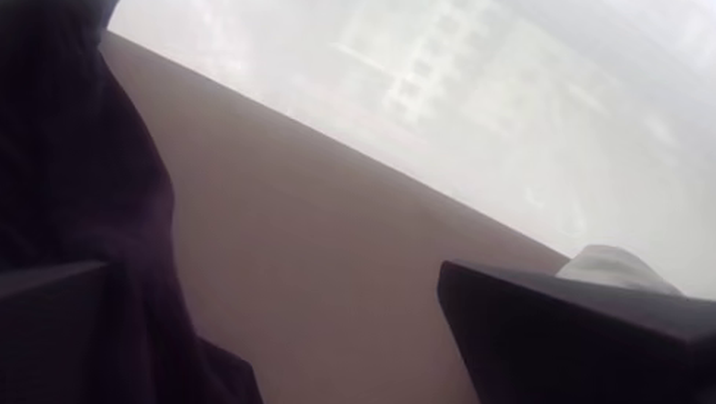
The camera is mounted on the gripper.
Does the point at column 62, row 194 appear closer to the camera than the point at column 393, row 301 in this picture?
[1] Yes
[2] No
1
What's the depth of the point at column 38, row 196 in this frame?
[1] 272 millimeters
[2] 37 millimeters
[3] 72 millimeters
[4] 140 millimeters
1
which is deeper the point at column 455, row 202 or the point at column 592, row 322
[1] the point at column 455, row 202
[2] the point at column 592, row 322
1
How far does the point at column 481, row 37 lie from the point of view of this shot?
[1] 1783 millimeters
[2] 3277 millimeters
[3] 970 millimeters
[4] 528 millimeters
4
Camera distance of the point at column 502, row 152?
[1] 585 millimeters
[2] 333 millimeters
1
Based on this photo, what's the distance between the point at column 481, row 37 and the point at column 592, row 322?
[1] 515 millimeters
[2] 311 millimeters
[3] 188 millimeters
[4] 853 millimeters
1
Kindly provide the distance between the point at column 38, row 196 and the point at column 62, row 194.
19 millimeters
